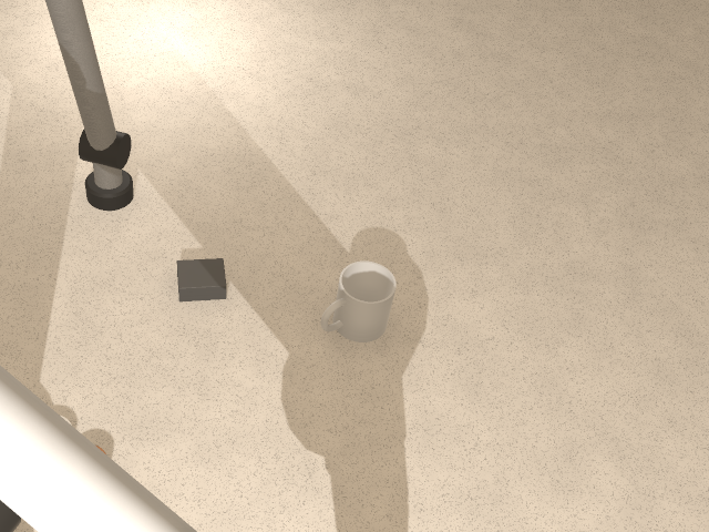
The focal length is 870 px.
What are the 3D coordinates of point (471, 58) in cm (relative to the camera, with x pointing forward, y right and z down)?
(177.2, 23.9, -42.5)

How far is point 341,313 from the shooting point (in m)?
1.20

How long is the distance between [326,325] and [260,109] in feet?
1.79

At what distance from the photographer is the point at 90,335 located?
1177 millimetres

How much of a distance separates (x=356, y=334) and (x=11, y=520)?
520 millimetres

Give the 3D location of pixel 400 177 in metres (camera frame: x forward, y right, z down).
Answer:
(1.485, 0.079, -0.151)

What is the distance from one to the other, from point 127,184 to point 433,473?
64.3 cm

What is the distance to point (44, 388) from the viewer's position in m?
1.11

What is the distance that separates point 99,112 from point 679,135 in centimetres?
109.2

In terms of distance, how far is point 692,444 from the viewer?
1.18 m

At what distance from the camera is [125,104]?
1.53 metres

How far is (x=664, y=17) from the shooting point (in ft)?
6.54

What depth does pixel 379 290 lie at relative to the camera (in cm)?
124.9

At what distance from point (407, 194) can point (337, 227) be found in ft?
0.49

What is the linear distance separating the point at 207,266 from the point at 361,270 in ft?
0.73

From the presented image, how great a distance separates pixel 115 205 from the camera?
133.4 cm

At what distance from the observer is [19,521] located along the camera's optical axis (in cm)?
87.3

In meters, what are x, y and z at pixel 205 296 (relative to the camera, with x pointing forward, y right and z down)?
(1.237, -0.213, 0.044)
